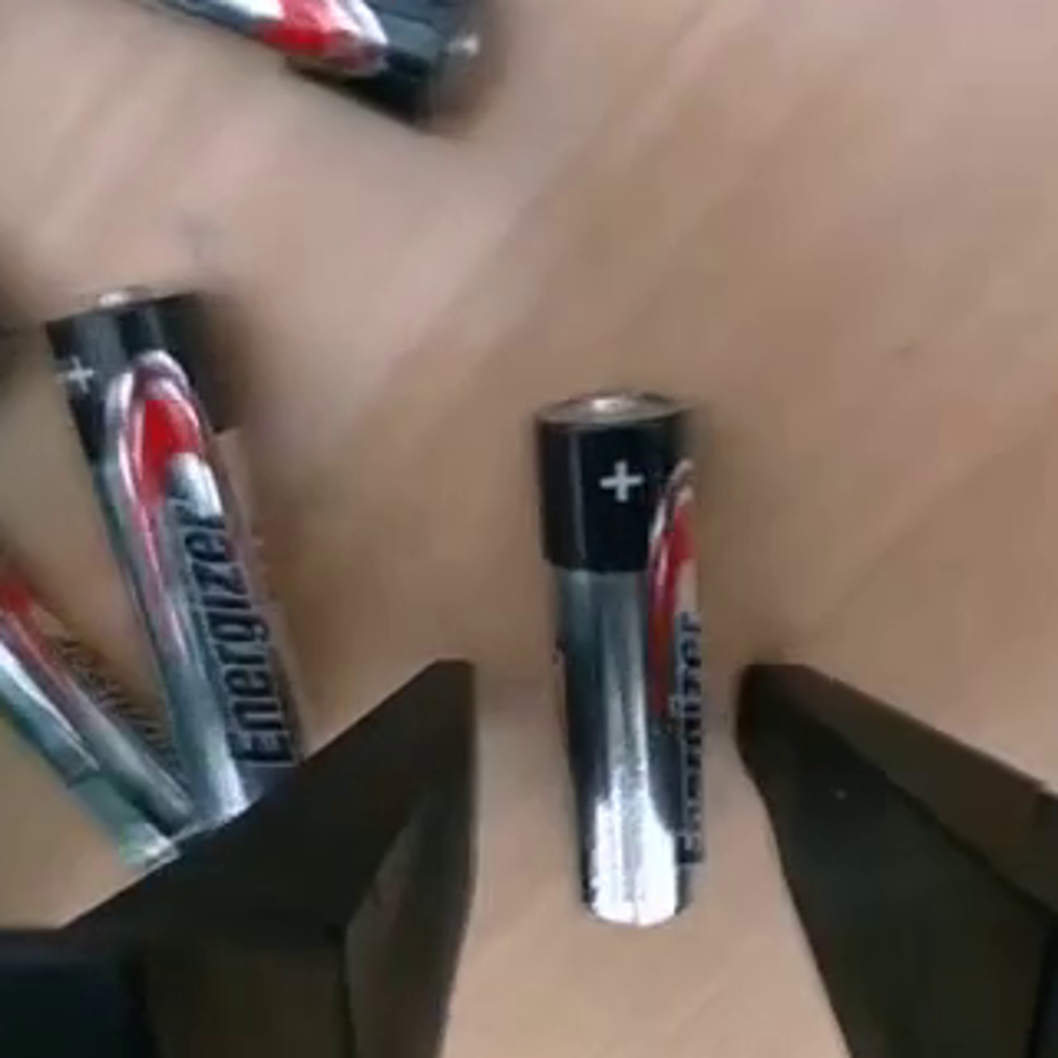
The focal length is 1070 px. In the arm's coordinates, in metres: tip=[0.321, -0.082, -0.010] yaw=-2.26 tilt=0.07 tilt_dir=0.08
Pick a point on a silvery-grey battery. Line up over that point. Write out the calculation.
Silvery-grey battery: pixel (616, 438)
Spot straight below the gripper: (623, 715)
Error right in the image ≈ -0.002 m
Error up in the image ≈ 0.031 m
Image right, in the arm's axes = (cos(yaw), sin(yaw)) = (cos(-2.26), sin(-2.26)) = (-0.636, -0.772)
Image up, in the arm's axes = (-sin(yaw), cos(yaw)) = (0.772, -0.636)
Move = error right × image right + error up × image up = -0.002 × (-0.636, -0.772) + 0.031 × (0.772, -0.636) = (0.025, -0.018) m
Target = tip + move = (0.321, -0.082) + (0.025, -0.018) = (0.346, -0.100) m
Distance to move = √(0.025² + (-0.018)²) = 0.031 m
Lined up to begin with (within 0.02 m)? 0.031 ≥ 0.02, so no
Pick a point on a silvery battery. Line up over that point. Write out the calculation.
Silvery battery: pixel (153, 405)
Spot straight below the gripper: (623, 715)
Error right in the image ≈ -0.042 m
Error up in the image ≈ 0.033 m
Image right, in the arm's axes = (cos(yaw), sin(yaw)) = (cos(-2.26), sin(-2.26)) = (-0.636, -0.772)
Image up, in the arm's axes = (-sin(yaw), cos(yaw)) = (0.772, -0.636)
Move = error right × image right + error up × image up = -0.042 × (-0.636, -0.772) + 0.033 × (0.772, -0.636) = (0.052, 0.011) m
Target = tip + move = (0.321, -0.082) + (0.052, 0.011) = (0.373, -0.071) m
Distance to move = √(0.052² + 0.011²) = 0.053 m
Lined up to begin with (within 0.02 m)? 0.053 ≥ 0.02, so no
